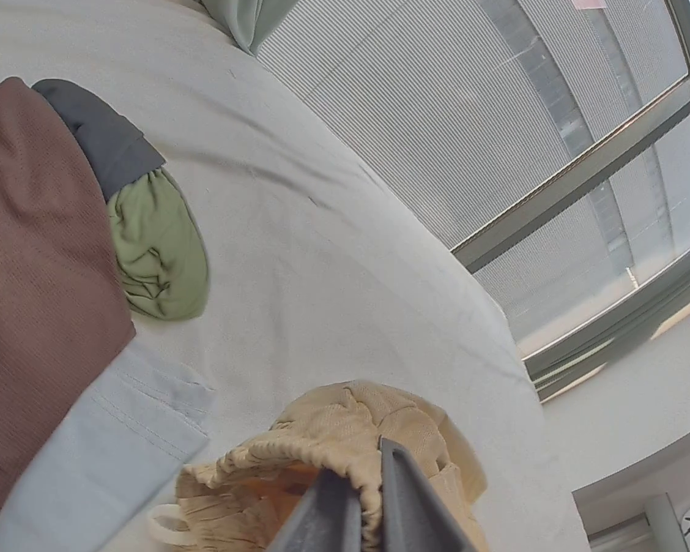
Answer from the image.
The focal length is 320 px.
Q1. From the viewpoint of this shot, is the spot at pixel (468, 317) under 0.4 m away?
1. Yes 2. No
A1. 2. No

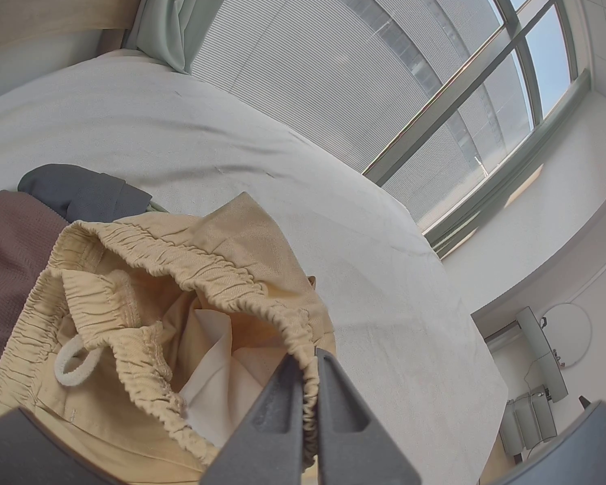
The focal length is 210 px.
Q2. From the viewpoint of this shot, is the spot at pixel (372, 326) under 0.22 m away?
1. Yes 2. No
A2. 2. No

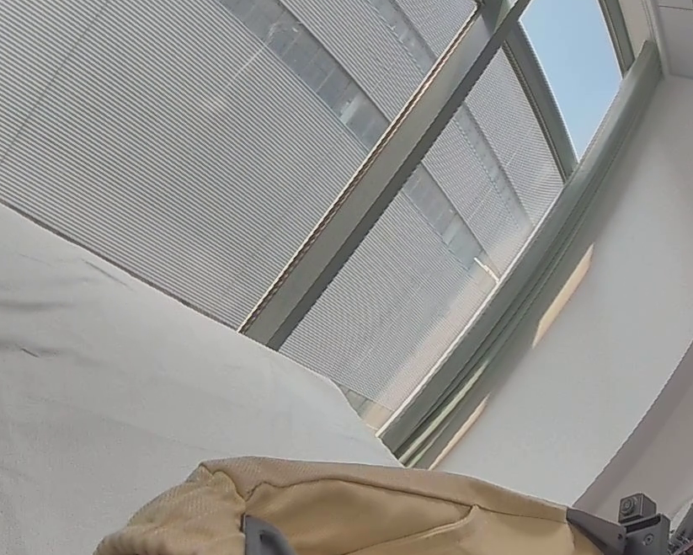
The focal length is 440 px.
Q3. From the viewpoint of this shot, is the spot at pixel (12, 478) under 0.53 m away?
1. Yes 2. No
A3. 1. Yes

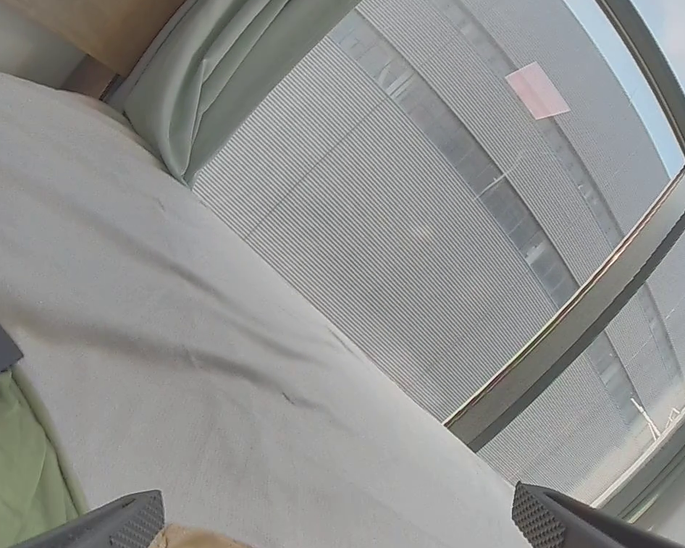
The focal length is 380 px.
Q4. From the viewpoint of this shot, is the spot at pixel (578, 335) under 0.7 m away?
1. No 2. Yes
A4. 1. No

